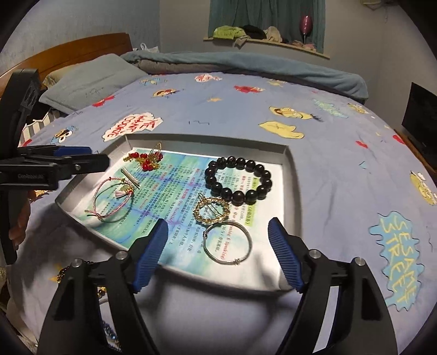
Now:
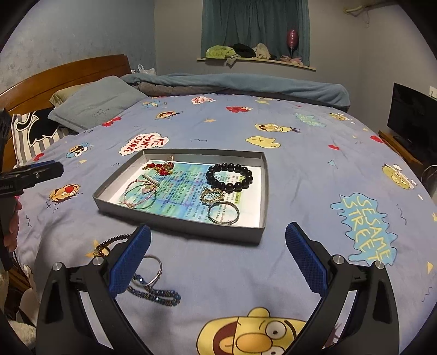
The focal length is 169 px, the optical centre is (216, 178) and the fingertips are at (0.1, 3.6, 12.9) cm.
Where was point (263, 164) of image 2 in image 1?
[286, 162]
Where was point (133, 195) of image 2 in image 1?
[105, 199]
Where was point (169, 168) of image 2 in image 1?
[156, 160]
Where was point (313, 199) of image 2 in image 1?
[351, 219]
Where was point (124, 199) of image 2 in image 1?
[94, 204]
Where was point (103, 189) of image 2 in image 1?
[71, 190]
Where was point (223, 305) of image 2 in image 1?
out of view
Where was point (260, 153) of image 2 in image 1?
[283, 147]
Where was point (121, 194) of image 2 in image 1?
[91, 197]
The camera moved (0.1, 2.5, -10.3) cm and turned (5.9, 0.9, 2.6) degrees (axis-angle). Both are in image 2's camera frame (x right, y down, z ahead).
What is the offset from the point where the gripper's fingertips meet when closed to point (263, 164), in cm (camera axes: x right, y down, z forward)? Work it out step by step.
Same point in image 1: (286, 162)
Lens distortion: too large to triangulate
Depth ≈ 31.8 cm
Right of the camera ≈ 9.1 cm
Down from the camera ≈ -2.8 cm
Offset = (right, down, depth) − fingertips = (9.1, -2.8, 31.8) − (0.1, 3.6, 12.9) = (9.0, -6.4, 18.9) cm
Between the fingers? no
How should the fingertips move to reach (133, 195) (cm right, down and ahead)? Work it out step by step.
Same point in image 1: (105, 199)
Lens distortion: too large to triangulate
Depth ≈ 29.7 cm
Right of the camera ≈ -16.1 cm
Down from the camera ≈ 3.2 cm
Offset = (right, down, depth) − fingertips = (-16.1, 3.2, 29.7) − (0.1, 3.6, 12.9) = (-16.2, -0.4, 16.8) cm
Between the fingers? no
